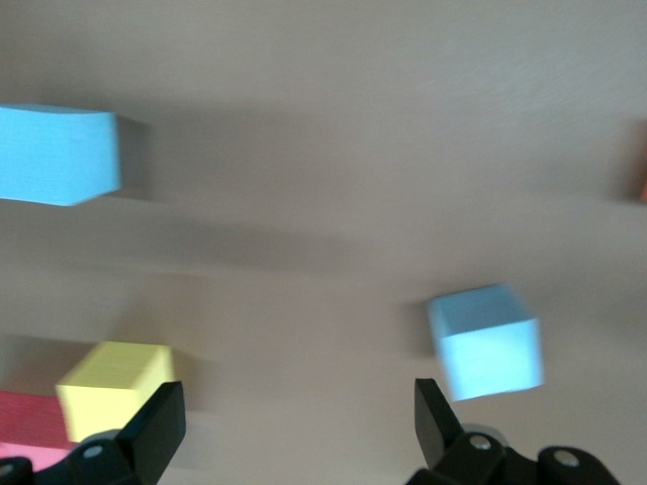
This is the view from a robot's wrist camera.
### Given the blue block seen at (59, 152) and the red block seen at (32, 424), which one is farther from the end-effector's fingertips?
the red block

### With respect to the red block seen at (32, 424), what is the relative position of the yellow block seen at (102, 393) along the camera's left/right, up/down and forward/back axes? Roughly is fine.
right by 9 cm, then up by 5 cm, then back by 5 cm

